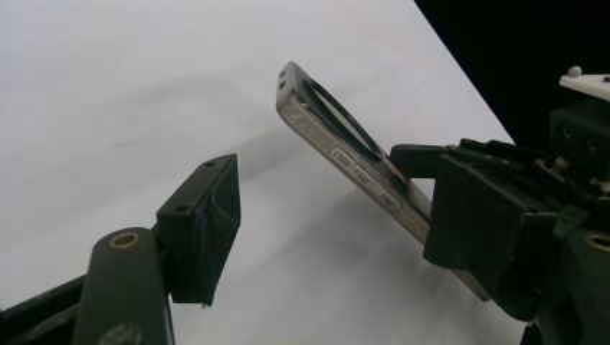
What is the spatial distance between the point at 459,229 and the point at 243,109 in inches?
6.92

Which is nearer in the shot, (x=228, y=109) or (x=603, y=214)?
(x=603, y=214)

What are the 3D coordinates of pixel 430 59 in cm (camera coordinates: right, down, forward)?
(16.2, -14.3, 39.4)

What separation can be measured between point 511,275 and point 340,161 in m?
0.081

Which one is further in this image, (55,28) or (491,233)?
(55,28)

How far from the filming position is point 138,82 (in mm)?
197

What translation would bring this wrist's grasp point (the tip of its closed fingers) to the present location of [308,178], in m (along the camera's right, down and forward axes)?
(-0.007, -0.001, 0.124)

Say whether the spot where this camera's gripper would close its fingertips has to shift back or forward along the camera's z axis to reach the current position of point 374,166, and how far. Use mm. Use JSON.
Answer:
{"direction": "forward", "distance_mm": 35}

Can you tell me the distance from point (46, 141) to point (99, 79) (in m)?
0.048

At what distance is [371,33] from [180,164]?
0.268m

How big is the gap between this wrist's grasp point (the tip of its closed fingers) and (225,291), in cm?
10.6

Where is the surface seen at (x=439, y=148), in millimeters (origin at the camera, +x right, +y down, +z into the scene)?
(96, -16, 218)

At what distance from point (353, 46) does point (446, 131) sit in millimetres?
141

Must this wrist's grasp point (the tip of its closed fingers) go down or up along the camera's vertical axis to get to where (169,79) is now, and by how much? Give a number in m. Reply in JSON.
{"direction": "up", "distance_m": 0.069}

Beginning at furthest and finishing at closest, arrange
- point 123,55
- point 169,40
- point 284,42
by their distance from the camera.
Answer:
point 284,42 > point 169,40 > point 123,55

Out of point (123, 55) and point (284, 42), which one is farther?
point (284, 42)

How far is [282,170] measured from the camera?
22.8 centimetres

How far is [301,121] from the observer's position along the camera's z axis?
13.5 centimetres

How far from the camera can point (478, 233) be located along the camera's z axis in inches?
3.29

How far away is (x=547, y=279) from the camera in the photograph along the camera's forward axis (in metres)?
0.070

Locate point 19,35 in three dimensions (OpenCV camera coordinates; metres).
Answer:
(-0.159, -0.077, 0.174)

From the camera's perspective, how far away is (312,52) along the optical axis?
29.0 centimetres

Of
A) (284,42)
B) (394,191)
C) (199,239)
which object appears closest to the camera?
(199,239)

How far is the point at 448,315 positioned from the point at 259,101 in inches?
9.13

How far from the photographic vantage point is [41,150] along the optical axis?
15.9 cm

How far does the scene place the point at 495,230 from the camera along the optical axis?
7.7cm

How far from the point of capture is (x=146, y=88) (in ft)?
0.650
